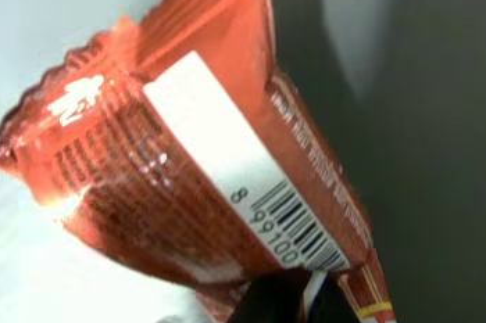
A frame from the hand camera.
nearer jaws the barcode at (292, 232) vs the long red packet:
The barcode.
